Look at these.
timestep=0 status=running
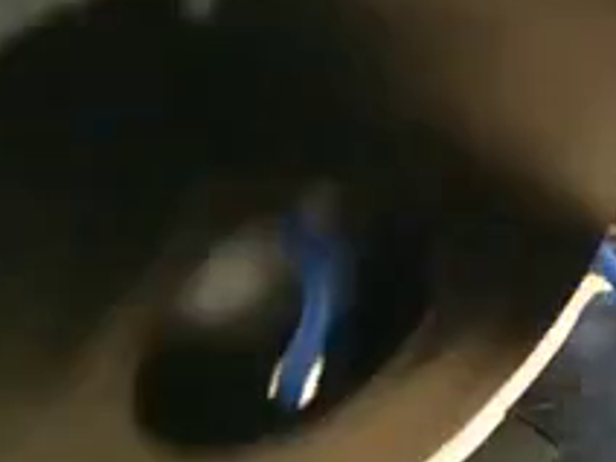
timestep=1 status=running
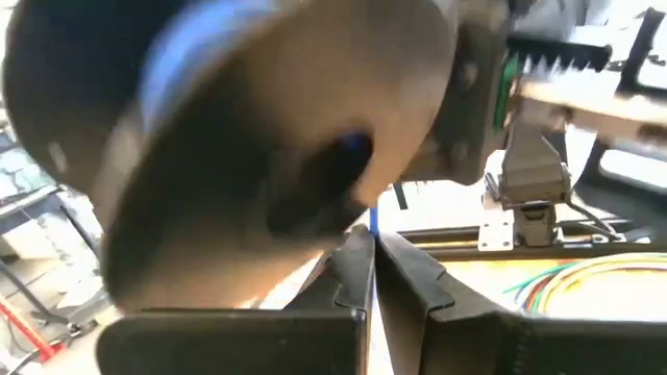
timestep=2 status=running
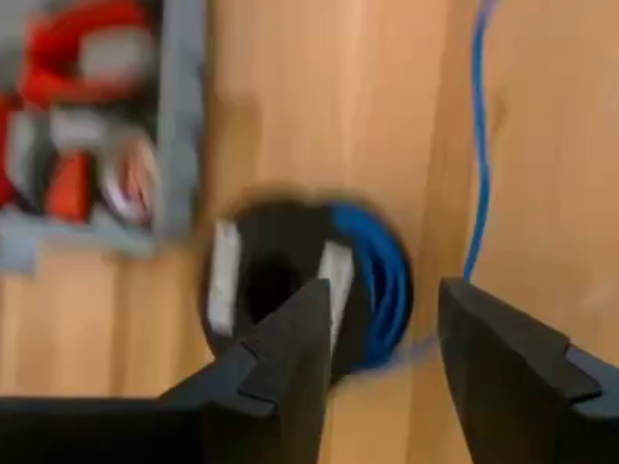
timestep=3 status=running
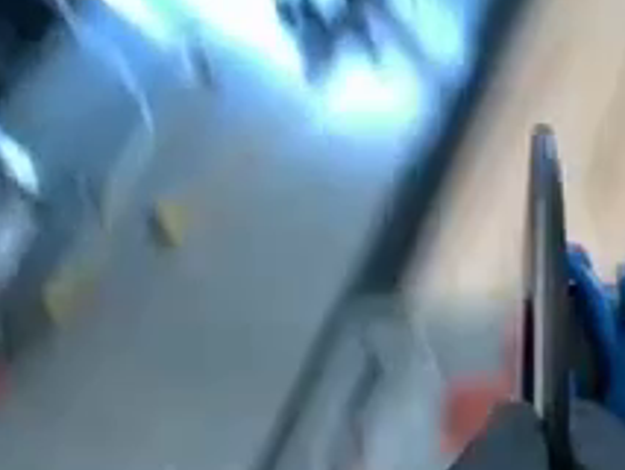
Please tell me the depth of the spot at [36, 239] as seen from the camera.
3.543 meters
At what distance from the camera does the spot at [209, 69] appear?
3.785 meters
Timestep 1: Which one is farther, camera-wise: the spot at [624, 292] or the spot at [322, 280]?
the spot at [624, 292]
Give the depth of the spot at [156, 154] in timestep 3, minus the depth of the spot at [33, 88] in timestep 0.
3.437 meters
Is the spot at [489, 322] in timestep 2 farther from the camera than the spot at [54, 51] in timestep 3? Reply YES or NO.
NO
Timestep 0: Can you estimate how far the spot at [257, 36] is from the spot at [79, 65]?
0.016 meters
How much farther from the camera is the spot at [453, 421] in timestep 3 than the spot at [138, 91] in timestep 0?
0.315 meters
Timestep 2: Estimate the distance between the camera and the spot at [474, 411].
0.085 meters
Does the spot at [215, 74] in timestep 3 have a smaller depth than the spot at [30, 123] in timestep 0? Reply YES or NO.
NO
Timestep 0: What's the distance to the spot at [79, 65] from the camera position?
0.092 meters
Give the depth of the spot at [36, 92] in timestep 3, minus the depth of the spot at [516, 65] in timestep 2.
3.928 meters
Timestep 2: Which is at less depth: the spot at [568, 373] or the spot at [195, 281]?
the spot at [568, 373]
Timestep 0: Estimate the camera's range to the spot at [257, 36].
0.096 meters
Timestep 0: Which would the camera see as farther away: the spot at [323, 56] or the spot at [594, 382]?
the spot at [323, 56]
